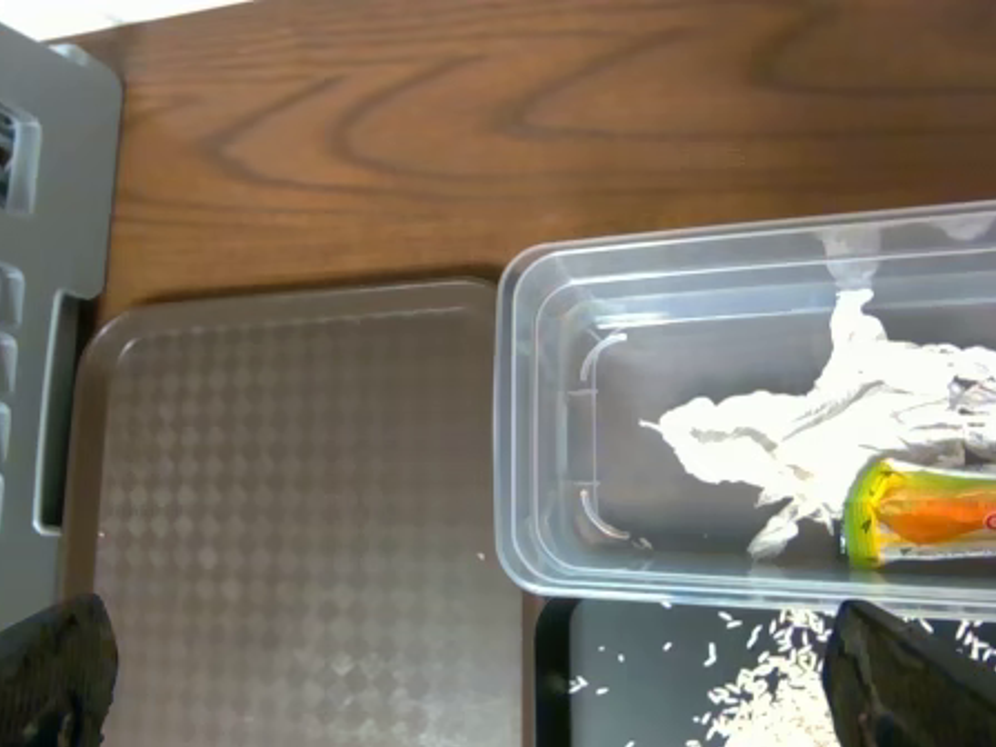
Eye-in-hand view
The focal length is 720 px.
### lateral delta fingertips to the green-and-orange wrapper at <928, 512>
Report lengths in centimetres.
Right 18.6 cm.

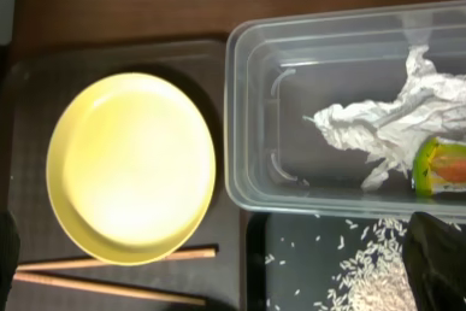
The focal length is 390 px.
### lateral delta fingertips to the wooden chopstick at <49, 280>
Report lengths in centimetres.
Left 16.8 cm.

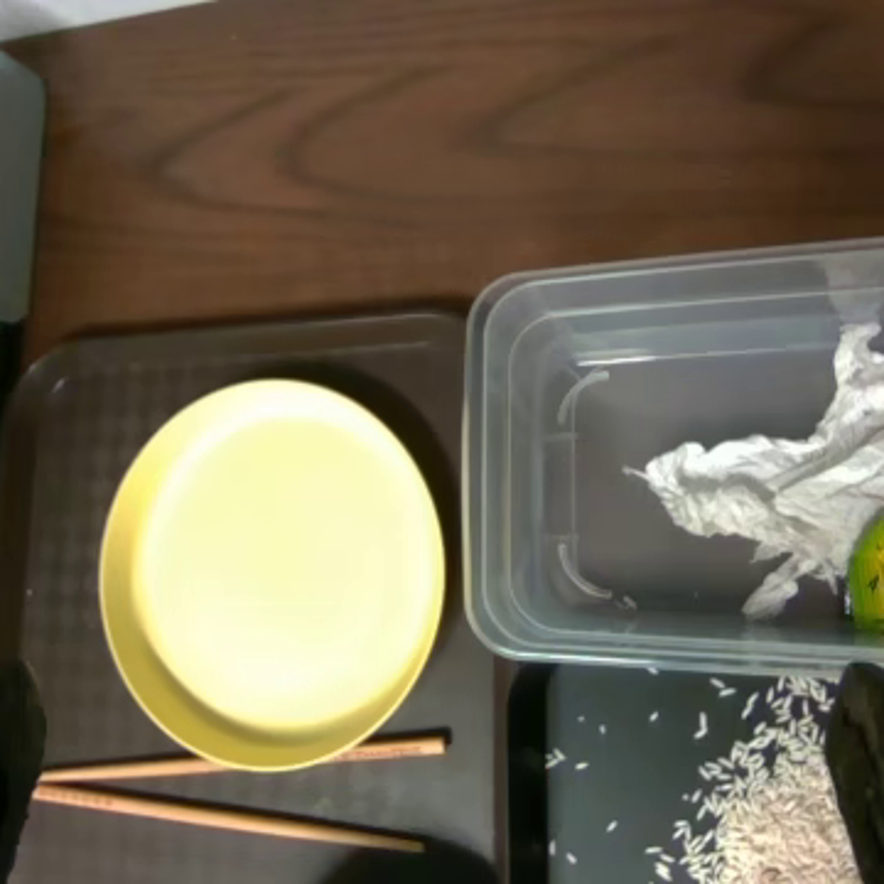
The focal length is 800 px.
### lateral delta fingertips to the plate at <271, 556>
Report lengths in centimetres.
Left 8.0 cm.

